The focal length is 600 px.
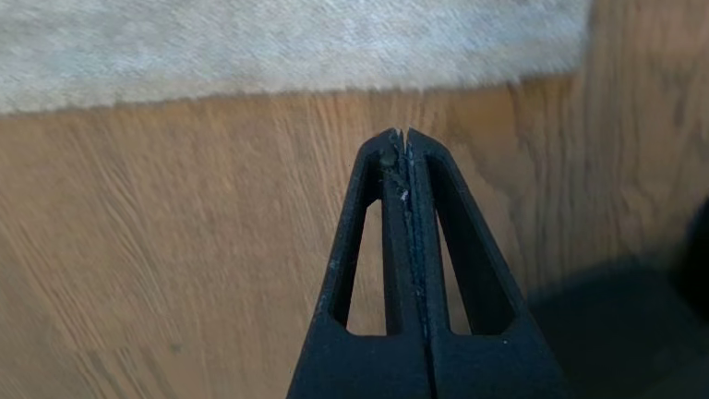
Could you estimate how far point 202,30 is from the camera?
414mm

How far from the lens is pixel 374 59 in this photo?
42.4 centimetres

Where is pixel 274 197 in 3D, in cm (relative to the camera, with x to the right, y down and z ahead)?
(-6.7, -0.2, 51.4)

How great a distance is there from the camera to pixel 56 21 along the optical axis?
407 mm

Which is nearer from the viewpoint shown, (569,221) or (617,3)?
(617,3)

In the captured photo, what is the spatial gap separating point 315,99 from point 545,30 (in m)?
0.17

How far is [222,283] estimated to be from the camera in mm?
569

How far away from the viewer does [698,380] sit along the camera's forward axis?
347mm

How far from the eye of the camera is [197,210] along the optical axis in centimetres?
51.8

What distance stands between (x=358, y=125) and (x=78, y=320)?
346mm

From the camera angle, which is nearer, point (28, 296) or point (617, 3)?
point (617, 3)

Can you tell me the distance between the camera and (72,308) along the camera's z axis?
585mm

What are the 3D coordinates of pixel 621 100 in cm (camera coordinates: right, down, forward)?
(21.1, -7.8, 47.2)

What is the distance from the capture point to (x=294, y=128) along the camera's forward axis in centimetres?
47.7

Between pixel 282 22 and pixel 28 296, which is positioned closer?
pixel 282 22

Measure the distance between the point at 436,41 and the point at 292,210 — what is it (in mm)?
195

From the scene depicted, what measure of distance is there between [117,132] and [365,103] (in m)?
0.20

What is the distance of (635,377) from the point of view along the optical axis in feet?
1.25

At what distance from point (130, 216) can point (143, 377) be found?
0.713 ft

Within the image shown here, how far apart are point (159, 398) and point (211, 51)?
421 millimetres

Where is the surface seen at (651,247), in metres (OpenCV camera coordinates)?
(0.279, 0.044, 0.564)
